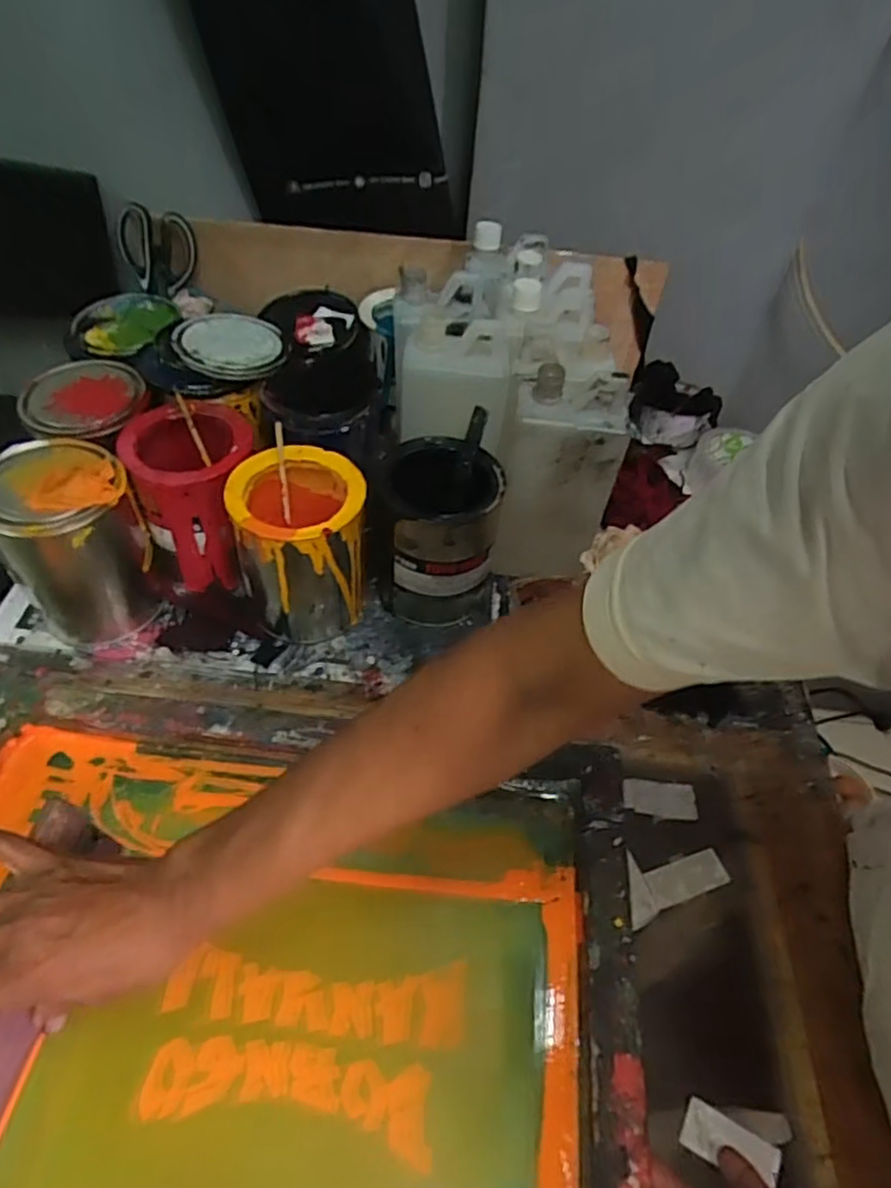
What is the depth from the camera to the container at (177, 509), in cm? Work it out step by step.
Edge pixels: (189, 400), (189, 593)
Actual size across the view ≈ 18.0 cm
Size in pixels = 593 - 400 = 193 px
Focal length ≈ 670 px
Depth = focal length × actual size / size in pixels = 670 × 18.0 / 193 = 62.5 cm
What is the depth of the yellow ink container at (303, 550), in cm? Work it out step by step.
Edge pixels: (295, 445), (295, 643)
Actual size across the view ≈ 17.7 cm
Size in pixels = 643 - 445 = 198 px
Depth = focal length × actual size / size in pixels = 670 × 17.7 / 198 = 59.9 cm
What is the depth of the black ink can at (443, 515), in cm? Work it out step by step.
Edge pixels: (441, 437), (448, 623)
Actual size across the view ≈ 17.3 cm
Size in pixels = √((448 - 441)² + (623 - 437)²) = 186 px
Depth = focal length × actual size / size in pixels = 670 × 17.3 / 186 = 62.3 cm
